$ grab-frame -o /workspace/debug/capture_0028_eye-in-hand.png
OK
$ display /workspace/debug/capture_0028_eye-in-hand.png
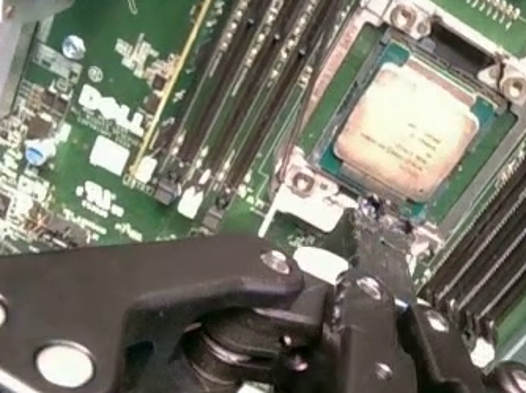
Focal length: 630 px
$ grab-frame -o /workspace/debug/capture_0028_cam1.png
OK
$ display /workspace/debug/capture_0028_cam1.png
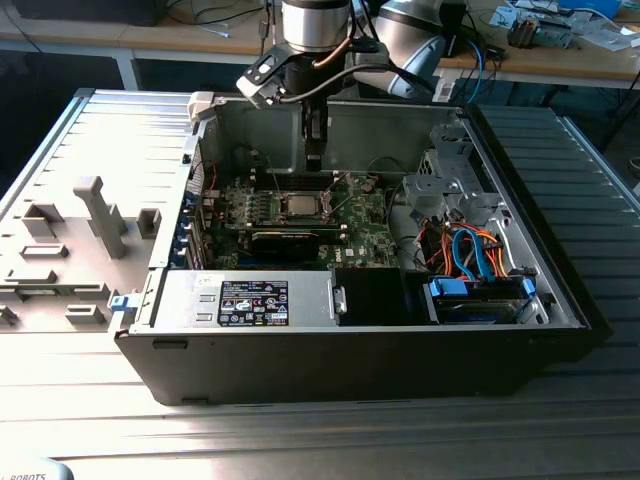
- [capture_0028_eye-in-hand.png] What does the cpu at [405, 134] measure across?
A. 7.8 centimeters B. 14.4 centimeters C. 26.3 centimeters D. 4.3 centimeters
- D. 4.3 centimeters
